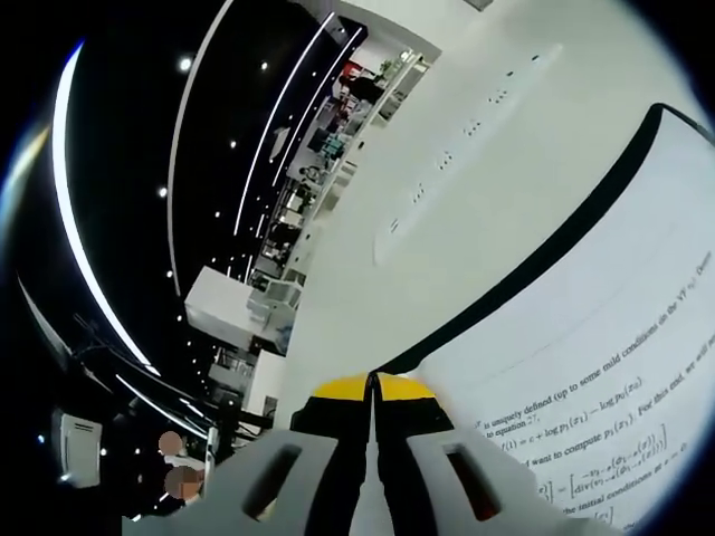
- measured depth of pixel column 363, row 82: 309.0 centimetres.
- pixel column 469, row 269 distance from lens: 12.0 centimetres.
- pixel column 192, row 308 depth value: 346.9 centimetres.
